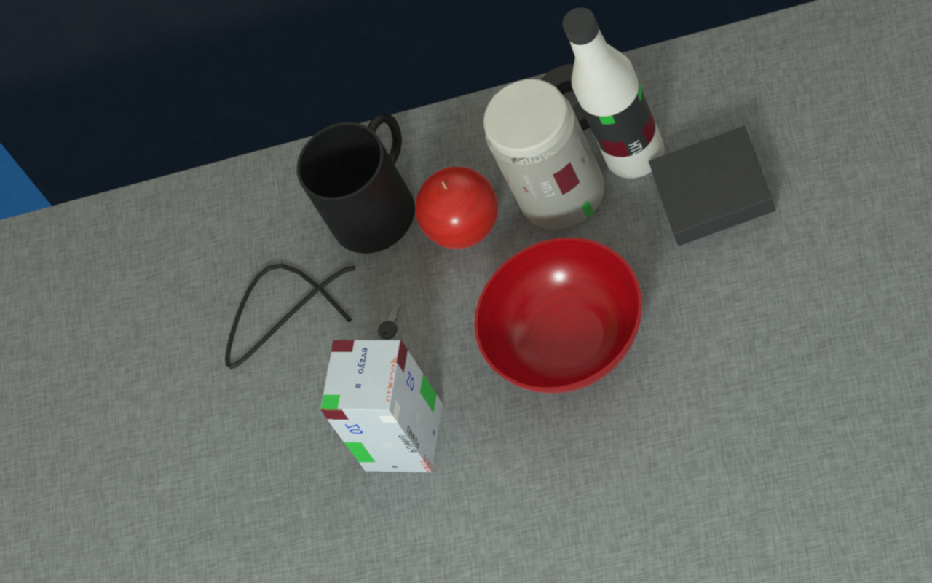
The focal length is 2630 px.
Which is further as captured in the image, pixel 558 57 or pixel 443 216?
pixel 558 57

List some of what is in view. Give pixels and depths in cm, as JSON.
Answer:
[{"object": "bottle", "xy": [611, 99], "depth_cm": 246.6}, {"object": "mug", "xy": [347, 172], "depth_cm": 265.0}]

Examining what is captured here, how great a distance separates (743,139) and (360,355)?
43.9 centimetres

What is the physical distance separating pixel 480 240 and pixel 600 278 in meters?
0.133

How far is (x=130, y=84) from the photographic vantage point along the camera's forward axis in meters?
3.078

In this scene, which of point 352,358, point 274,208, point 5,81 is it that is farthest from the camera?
point 5,81

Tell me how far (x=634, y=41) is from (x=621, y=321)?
0.709 metres

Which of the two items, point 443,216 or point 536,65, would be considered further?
point 536,65

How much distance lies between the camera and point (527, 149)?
2455 mm

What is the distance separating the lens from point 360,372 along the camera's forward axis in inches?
94.62

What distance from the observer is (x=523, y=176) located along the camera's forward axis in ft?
8.174

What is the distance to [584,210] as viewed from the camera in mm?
2559

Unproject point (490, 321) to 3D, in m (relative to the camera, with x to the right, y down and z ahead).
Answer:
(0.023, 0.029, 2.510)

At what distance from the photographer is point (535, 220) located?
2571 mm

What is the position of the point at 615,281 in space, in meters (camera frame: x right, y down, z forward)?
(0.143, -0.009, 2.504)

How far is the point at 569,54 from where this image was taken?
3.130m

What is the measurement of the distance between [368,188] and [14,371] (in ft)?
1.418

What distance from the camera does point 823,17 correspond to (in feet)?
8.570
